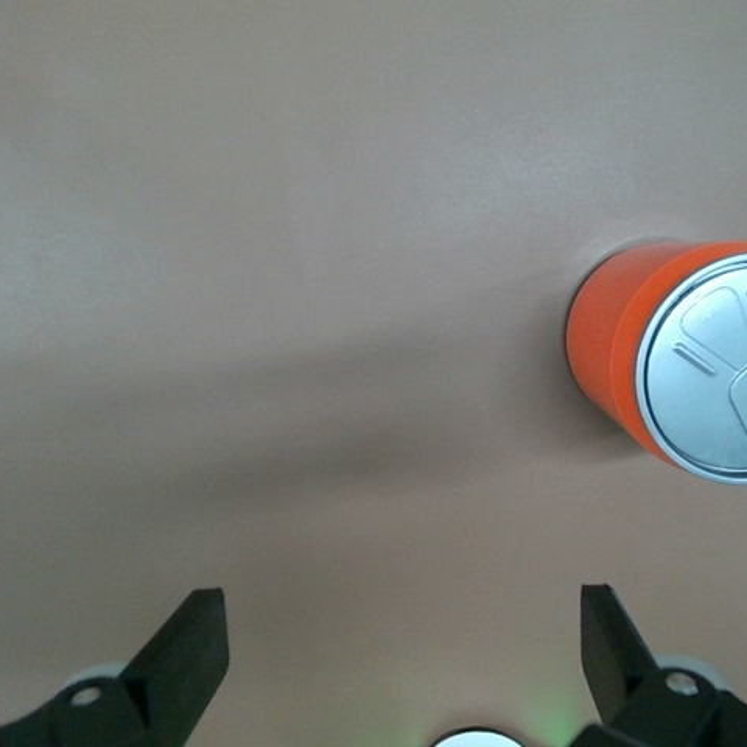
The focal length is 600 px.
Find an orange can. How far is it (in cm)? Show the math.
Location: (725, 350)
Edge pixels: (718, 241), (718, 480)
Size in pixels = 480 − 241 = 239 px
Actual size ≈ 17.1 cm
Depth = focal length × actual size / size in pixels = 600 × 17.1 / 239 = 42.9 cm
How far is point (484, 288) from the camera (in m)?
0.605
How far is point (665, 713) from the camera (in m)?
0.097
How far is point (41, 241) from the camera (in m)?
0.599
